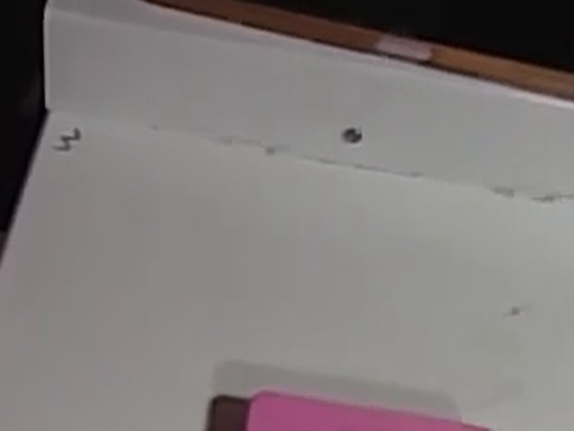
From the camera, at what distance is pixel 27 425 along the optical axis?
333 mm

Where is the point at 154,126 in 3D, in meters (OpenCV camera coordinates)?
(-0.046, -0.030, 0.411)

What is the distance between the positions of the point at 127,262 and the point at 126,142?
0.052 metres

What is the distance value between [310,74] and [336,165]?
38 millimetres

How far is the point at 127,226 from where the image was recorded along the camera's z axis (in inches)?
15.16

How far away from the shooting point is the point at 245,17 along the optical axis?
0.380m

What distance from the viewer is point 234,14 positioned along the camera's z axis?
381 mm

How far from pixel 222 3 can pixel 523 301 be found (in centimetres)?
13.3

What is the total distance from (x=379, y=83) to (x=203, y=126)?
62mm

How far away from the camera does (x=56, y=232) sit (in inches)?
14.95

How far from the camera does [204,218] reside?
396 mm

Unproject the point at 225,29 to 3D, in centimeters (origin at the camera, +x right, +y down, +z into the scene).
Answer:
(-2.0, -5.8, 38.2)

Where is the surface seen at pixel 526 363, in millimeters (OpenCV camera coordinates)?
(73, 46, 373)

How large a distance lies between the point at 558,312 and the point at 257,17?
0.435 ft

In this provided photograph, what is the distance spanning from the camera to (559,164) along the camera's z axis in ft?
1.313

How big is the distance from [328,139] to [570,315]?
9.7cm

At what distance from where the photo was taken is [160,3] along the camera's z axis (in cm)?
38.3

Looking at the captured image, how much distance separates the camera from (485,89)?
381 mm
